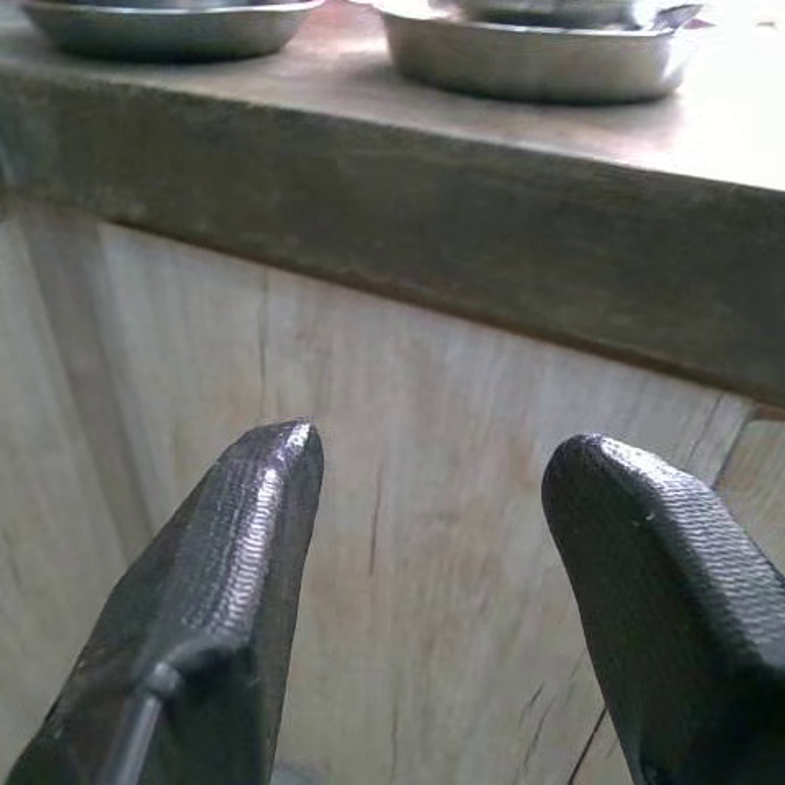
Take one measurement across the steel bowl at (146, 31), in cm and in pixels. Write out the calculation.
Real span: about 14.0 cm
Edges: (41, 31), (296, 31)
Apparent span = 296 - 41 = 255 px
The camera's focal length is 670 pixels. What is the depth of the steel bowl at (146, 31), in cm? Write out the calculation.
Depth = focal length * real span / apparent span = 670 * 14.0 / 255 = 36.8 cm
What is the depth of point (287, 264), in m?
0.34
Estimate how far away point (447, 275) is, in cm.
30.4
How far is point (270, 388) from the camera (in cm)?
43.4
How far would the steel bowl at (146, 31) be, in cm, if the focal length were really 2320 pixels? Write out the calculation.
Depth = focal length * real span / apparent span = 2320 * 14.0 / 255 = 127.4 cm
